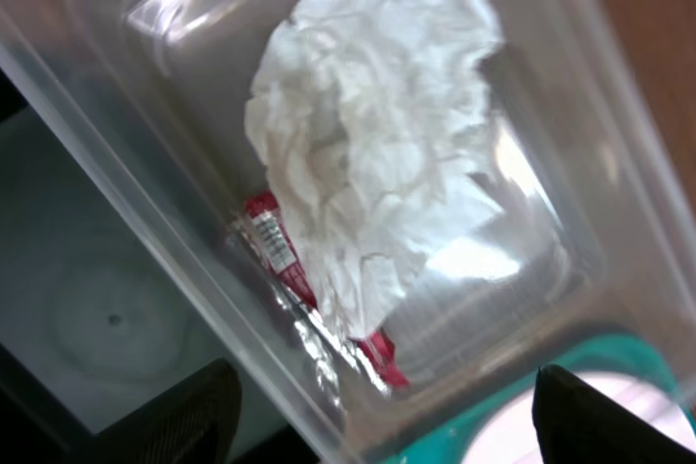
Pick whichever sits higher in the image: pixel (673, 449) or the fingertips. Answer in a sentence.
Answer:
The fingertips are higher in the image.
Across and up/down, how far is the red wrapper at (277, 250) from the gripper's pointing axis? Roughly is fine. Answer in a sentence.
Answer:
Move 0.06 m left and 0.04 m down.
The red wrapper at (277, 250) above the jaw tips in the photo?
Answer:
Yes.
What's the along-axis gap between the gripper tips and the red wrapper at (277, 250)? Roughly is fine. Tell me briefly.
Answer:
0.13 m more.
